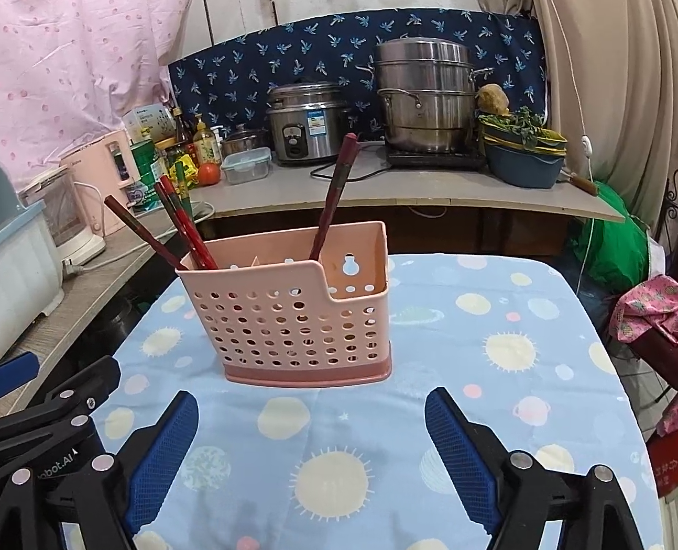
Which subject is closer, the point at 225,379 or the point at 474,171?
the point at 225,379

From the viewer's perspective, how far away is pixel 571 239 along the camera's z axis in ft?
2.59

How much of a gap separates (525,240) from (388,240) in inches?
15.24

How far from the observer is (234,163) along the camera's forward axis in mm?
867

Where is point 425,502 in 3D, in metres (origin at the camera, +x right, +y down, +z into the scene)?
(0.073, 0.176, 0.203)

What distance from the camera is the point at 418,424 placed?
0.27 m

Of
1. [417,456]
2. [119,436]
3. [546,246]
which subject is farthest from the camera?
[546,246]

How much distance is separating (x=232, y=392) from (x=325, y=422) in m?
0.11

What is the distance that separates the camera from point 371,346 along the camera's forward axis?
30.1cm

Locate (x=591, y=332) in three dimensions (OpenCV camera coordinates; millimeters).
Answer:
(336, 64, 329)

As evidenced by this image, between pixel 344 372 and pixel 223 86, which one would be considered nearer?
pixel 344 372

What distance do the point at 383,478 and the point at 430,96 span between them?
815 mm

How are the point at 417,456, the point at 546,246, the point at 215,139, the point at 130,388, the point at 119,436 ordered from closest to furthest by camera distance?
the point at 417,456 < the point at 119,436 < the point at 130,388 < the point at 546,246 < the point at 215,139

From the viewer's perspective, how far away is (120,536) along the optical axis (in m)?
0.04

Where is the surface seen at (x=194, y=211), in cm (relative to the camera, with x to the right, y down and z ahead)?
(-33.0, -15.4, 69.0)

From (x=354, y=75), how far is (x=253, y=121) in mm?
448

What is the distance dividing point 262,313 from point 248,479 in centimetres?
15.1

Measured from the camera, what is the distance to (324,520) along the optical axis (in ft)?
0.66

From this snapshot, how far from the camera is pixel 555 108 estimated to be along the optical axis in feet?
2.74

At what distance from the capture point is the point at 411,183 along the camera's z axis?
0.74 m

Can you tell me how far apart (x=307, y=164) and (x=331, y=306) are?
2.582 feet

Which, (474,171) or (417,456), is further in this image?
(474,171)

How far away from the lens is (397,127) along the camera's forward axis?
82.1cm
